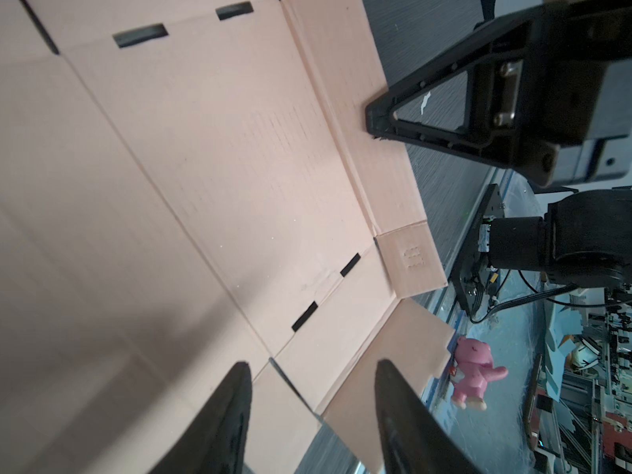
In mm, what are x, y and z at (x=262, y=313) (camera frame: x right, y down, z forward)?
(-28, 37, 140)

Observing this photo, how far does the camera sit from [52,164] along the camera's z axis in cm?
8.5

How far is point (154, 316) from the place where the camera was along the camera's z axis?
10.6 cm

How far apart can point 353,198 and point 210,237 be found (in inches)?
4.06

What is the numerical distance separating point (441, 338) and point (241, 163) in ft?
0.563

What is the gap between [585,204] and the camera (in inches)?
10.78

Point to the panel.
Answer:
[209,164]

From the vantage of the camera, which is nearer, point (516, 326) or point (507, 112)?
point (507, 112)

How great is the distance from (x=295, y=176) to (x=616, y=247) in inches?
12.03

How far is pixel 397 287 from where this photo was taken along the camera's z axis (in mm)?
216

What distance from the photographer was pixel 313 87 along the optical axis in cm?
16.3

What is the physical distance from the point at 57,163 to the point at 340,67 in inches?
5.61

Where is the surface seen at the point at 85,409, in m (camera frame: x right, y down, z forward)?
(-0.080, 0.056, 0.092)

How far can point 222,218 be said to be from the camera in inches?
4.90

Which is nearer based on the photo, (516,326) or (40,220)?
(40,220)

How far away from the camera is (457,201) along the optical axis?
0.324 metres

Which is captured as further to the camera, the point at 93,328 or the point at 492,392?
the point at 492,392

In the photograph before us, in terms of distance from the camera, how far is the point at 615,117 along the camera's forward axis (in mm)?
102
